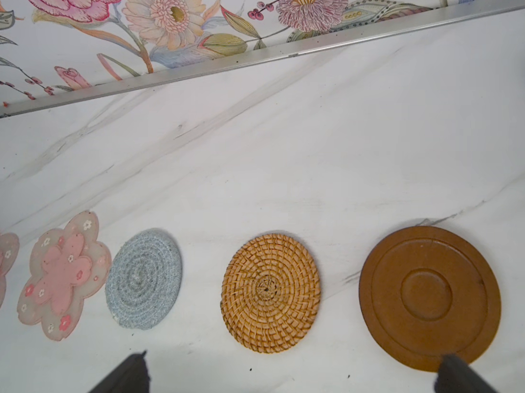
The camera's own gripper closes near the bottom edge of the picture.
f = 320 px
Question: Gripper fingertips — closer to the brown wooden coaster at <428, 283> or the translucent pink flower-shaped coaster at <71, 261>?
[A] the brown wooden coaster
[B] the translucent pink flower-shaped coaster
Answer: A

